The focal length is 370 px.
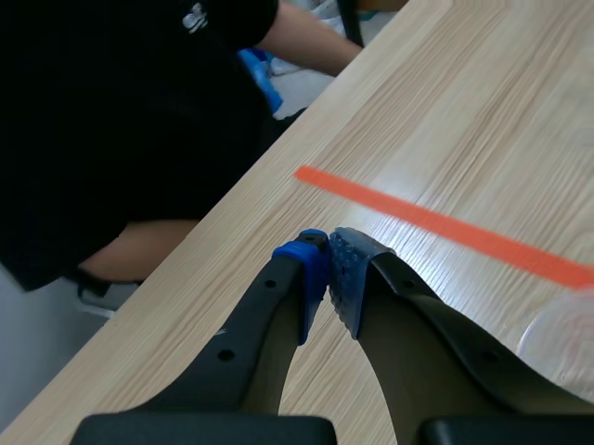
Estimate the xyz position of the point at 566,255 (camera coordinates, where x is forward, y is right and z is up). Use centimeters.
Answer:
(24.6, 18.2, -1.7)

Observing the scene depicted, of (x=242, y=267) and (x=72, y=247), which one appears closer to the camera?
(x=242, y=267)

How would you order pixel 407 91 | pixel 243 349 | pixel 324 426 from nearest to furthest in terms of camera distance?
pixel 324 426 < pixel 243 349 < pixel 407 91

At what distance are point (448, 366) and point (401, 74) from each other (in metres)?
0.431

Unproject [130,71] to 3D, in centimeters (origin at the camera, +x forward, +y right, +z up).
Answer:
(40.6, -19.0, 17.8)

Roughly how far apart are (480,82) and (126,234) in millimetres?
447

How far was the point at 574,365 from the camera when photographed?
21.0 cm

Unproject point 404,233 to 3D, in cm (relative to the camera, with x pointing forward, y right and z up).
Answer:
(30.5, 8.7, -0.2)

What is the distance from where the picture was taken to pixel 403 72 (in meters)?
0.431

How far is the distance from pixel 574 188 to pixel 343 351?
212 mm

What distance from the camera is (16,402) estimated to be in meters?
0.522

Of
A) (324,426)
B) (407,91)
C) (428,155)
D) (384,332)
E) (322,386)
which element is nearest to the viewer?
(324,426)

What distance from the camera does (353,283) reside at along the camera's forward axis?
0.321 feet

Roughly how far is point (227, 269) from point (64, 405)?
19.3cm

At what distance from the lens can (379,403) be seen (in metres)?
0.237

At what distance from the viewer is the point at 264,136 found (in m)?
0.606

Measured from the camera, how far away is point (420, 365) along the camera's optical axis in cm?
7.4

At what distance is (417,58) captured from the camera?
0.436 metres

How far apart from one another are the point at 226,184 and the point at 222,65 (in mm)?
171

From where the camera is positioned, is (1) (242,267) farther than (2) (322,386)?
Yes

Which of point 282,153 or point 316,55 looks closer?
point 282,153

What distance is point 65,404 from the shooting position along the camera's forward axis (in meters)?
0.333

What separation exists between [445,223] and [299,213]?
136mm
